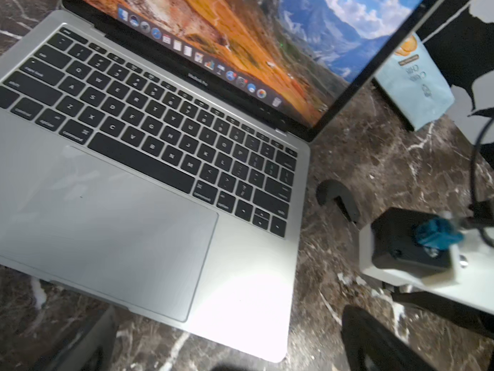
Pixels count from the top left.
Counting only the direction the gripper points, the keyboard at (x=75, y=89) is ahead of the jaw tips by 166 mm.
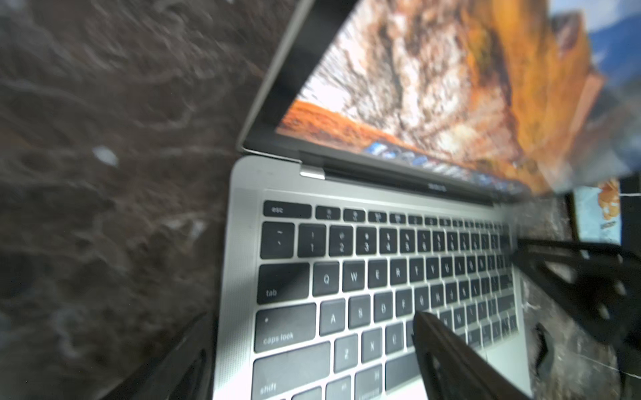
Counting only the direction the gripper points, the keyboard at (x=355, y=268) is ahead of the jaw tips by 34 mm.
